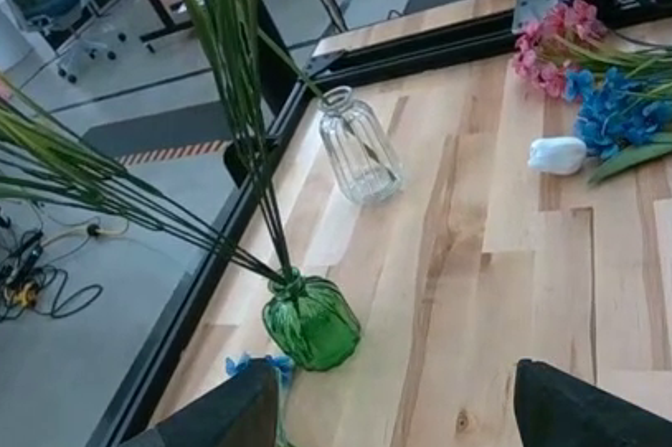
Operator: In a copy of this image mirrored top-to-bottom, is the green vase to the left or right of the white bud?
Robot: left
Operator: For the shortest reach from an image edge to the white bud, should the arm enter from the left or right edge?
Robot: right
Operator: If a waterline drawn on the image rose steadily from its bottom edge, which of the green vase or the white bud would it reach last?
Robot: the white bud
